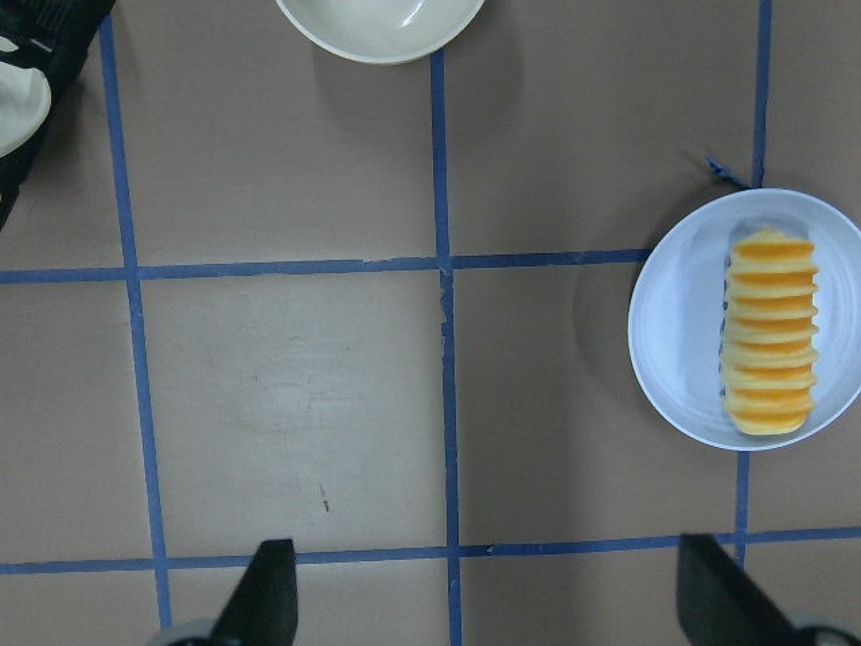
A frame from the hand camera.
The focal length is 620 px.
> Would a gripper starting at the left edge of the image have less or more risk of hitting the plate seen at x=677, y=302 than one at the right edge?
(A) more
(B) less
B
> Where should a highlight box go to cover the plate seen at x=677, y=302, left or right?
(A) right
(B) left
A
